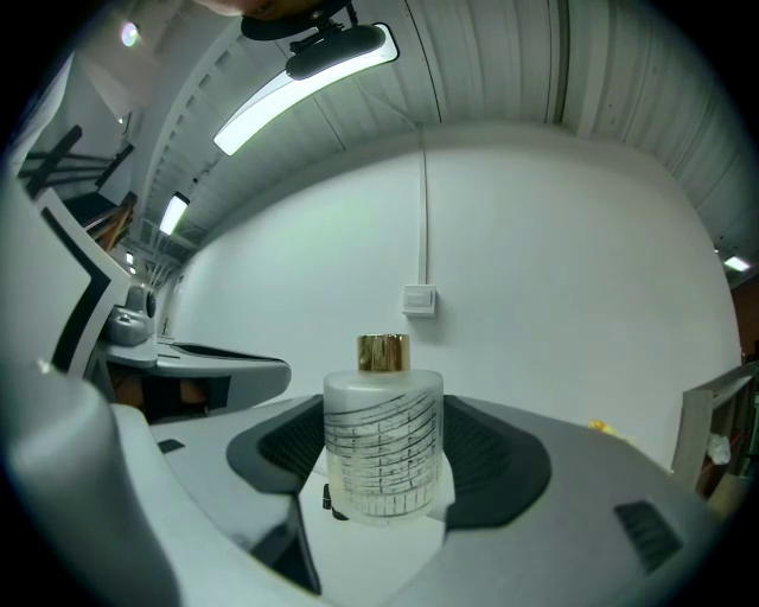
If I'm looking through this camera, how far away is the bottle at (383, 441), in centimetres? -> 6.4 centimetres.
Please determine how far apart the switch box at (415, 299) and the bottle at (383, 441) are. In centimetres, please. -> 44.3 centimetres.
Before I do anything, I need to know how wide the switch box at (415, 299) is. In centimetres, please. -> 8.8 centimetres.
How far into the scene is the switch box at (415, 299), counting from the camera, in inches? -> 19.3 inches.
